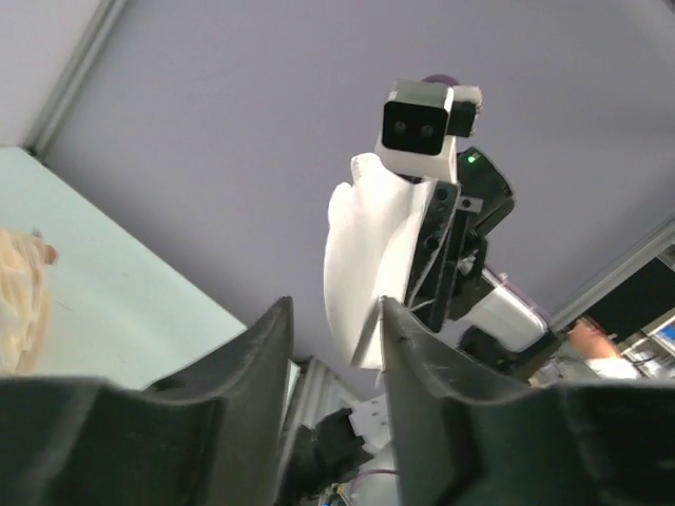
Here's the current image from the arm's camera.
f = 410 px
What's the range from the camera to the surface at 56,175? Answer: 0.859 m
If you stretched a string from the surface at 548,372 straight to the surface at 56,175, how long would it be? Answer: 1.253 m
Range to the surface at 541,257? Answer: 0.829 m
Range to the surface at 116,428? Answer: 0.039 m
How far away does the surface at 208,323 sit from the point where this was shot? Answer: 0.792 m
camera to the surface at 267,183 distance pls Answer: 0.830 m
